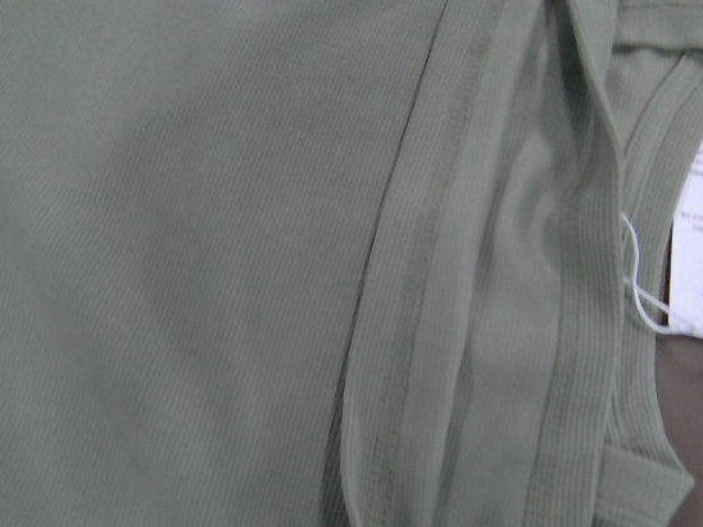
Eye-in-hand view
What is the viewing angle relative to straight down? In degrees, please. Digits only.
18
